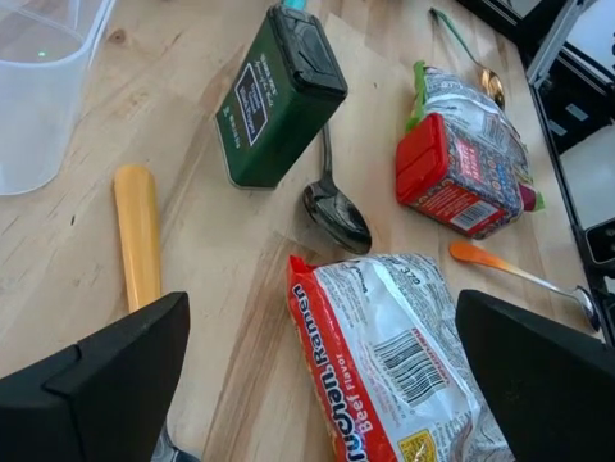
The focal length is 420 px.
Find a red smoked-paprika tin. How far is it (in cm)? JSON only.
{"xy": [458, 186], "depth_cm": 28.6}
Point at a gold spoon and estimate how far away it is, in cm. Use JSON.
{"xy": [490, 78], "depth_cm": 48.8}
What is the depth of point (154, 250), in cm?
19.7
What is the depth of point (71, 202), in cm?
19.7
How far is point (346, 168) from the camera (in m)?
0.305
